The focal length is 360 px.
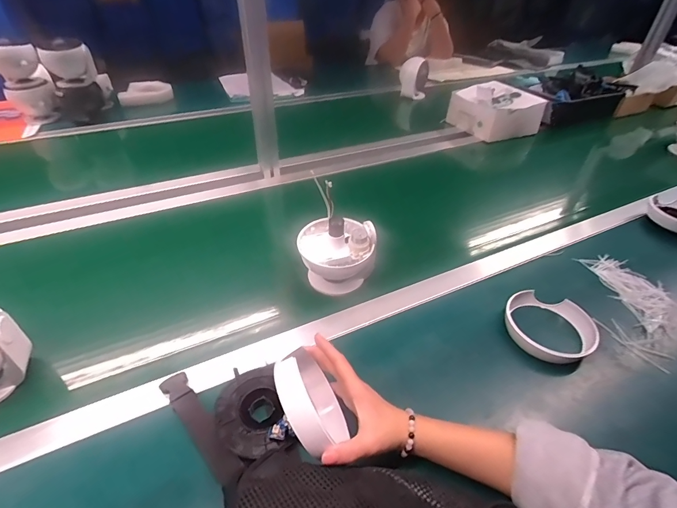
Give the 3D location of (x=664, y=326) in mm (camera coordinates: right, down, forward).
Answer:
(487, 108, 541)

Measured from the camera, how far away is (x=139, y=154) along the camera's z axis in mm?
1223

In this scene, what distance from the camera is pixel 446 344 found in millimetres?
507

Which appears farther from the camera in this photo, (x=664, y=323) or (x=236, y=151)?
(x=236, y=151)

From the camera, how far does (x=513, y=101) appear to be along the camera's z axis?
1054mm

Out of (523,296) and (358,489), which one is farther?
(523,296)

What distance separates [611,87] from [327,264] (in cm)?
128.1

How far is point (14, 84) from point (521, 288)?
1.35 m

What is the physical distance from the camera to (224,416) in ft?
1.31

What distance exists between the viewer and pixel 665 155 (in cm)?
101.4

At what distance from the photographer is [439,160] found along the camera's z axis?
1.15 metres

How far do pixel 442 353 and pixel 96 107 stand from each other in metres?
1.18

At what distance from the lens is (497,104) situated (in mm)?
1020

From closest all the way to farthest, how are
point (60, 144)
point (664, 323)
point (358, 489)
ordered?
point (358, 489) → point (664, 323) → point (60, 144)

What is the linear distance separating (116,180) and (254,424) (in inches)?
45.95

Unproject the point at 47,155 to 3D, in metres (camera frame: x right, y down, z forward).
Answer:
(-0.907, -0.308, 1.131)

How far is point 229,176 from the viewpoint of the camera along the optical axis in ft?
2.86

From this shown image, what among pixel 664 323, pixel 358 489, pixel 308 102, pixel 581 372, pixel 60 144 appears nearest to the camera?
pixel 358 489

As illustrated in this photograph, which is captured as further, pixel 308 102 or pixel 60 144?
pixel 308 102

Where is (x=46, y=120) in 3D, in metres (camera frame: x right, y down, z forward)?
(-0.863, -0.395, 1.072)

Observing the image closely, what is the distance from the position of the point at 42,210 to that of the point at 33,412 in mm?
527

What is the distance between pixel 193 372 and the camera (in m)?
0.46

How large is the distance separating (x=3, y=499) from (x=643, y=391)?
71.5cm
